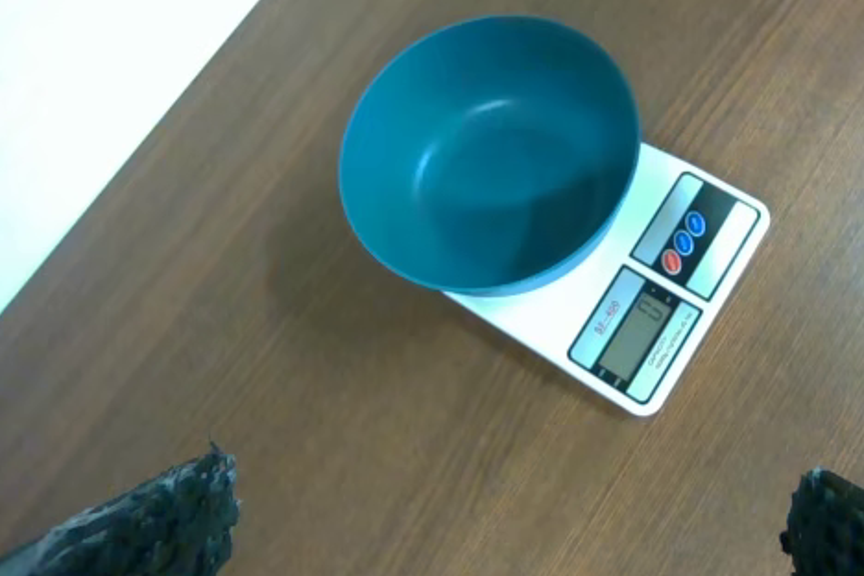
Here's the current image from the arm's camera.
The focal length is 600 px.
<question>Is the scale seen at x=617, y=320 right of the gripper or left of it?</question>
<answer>right</answer>
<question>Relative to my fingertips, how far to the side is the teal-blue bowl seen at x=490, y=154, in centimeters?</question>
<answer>left by 2.1</answer>
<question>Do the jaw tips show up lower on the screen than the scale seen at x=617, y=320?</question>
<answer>yes</answer>
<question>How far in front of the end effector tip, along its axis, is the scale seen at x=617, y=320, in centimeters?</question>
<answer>24.5</answer>
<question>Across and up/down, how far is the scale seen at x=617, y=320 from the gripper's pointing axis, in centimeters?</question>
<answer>right by 5.8 and down by 10.6</answer>
